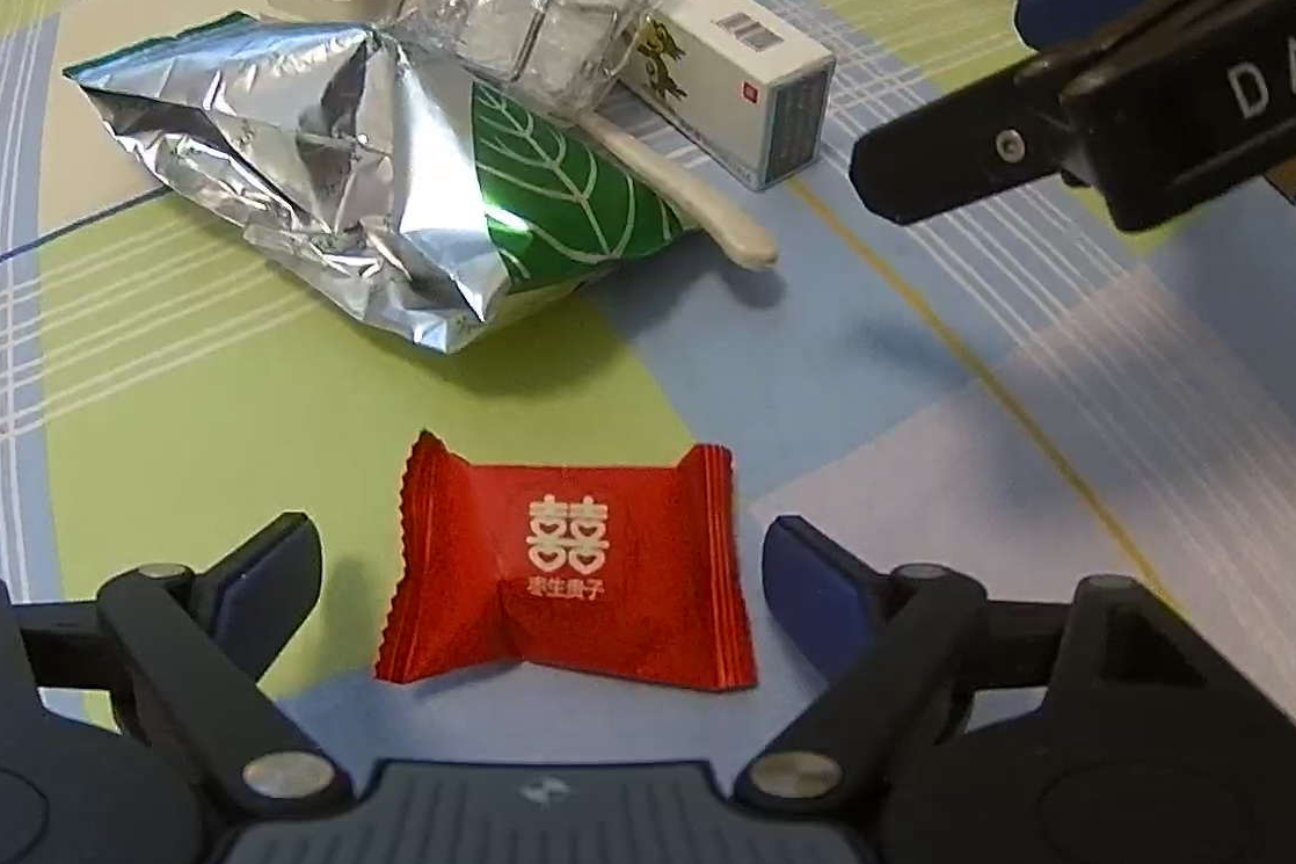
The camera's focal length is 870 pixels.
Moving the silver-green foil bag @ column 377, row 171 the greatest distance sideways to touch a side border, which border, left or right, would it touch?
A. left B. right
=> B. right
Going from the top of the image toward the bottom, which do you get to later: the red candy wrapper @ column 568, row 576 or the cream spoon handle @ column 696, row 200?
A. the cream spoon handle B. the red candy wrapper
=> B. the red candy wrapper
